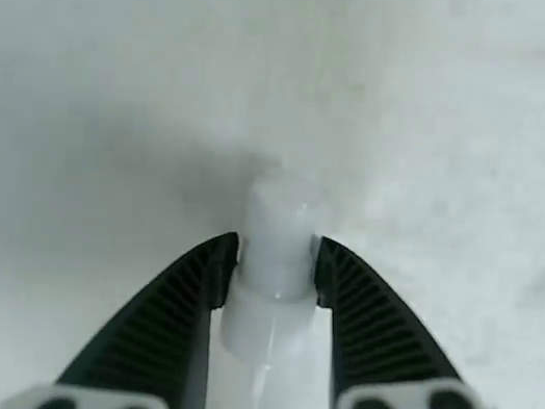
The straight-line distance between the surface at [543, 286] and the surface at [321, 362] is 2.9 inches.
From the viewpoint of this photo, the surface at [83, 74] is 4.6 inches away.
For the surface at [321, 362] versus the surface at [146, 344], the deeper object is the surface at [321, 362].
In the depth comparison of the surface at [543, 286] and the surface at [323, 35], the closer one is the surface at [323, 35].
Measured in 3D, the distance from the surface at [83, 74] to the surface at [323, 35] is 2.3 inches.
